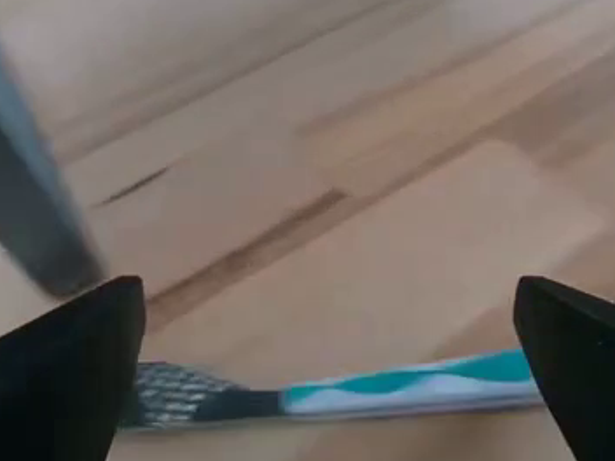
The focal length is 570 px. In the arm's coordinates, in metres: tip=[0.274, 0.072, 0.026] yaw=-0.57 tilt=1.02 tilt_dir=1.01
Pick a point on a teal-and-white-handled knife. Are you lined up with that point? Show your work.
Teal-and-white-handled knife: pixel (420, 386)
Spot straight below the gripper: (328, 374)
Error right in the image: about 0.020 m
Error up in the image: about -0.006 m
Image right, in the arm's axes = (cos(yaw), sin(yaw)) = (cos(-0.57), sin(-0.57)) = (0.842, -0.540)
Image up, in the arm's axes = (-sin(yaw), cos(yaw)) = (0.540, 0.842)
Move = error right * image right + error up * image up = 0.020 * (0.842, -0.540) + (-0.006) * (0.540, 0.842) = (0.014, -0.016) m
New position = tip + move = (0.274, 0.072) + (0.014, -0.016) = (0.288, 0.056) m
Distance to move = sqrt(0.014^2 + (-0.016)^2) = 0.021 m
Lined up (within 0.02 m)? 0.021 >= 0.02, so no
